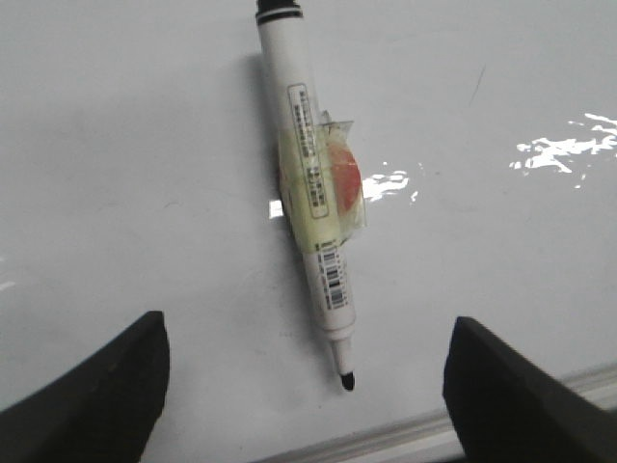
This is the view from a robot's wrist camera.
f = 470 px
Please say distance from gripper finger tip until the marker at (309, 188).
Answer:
About 6.1 centimetres.
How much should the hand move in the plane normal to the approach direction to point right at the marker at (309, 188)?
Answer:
Right 0.1 centimetres, up 2.3 centimetres.
